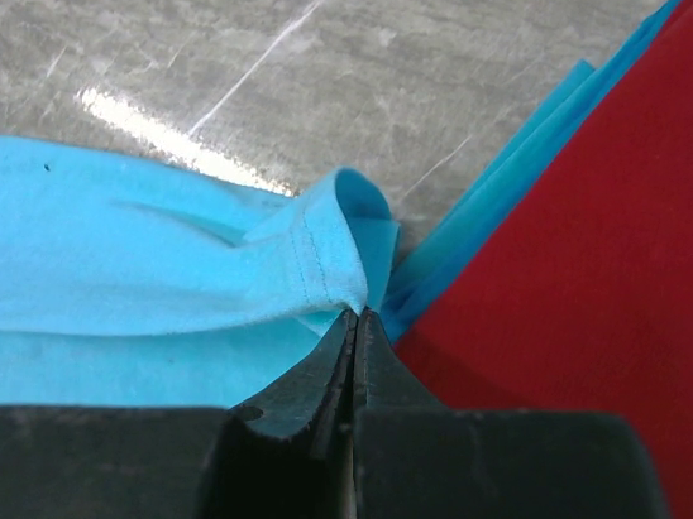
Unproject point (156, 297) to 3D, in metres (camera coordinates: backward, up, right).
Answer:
(-0.221, -0.017, -0.082)

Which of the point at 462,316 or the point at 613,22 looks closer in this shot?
the point at 462,316

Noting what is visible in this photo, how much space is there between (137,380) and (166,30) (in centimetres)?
16.5

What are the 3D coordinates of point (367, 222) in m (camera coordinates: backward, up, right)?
(-0.204, 0.015, 0.009)

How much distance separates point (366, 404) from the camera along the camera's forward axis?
0.261ft

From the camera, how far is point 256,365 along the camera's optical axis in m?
0.224

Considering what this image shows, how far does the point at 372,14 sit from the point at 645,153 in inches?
5.40

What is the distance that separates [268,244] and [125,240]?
2.83 inches

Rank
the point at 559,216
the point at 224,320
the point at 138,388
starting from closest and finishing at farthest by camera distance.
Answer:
1. the point at 559,216
2. the point at 224,320
3. the point at 138,388

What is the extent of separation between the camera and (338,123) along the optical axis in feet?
0.753

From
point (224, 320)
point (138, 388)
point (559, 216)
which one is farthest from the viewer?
point (138, 388)

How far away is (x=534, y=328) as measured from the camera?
0.514 ft

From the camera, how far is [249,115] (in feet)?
0.767

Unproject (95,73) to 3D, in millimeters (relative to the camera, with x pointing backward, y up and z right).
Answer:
(-242, 88, -119)

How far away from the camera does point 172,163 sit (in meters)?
0.237

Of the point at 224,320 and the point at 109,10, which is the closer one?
the point at 224,320

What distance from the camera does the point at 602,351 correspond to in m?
0.153

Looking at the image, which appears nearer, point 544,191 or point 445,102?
point 544,191

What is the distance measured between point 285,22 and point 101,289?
0.486 ft

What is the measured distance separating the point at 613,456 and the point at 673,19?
199mm

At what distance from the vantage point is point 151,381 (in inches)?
9.20

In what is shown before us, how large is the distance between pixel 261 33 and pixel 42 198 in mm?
126

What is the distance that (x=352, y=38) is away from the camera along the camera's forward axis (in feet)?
0.754
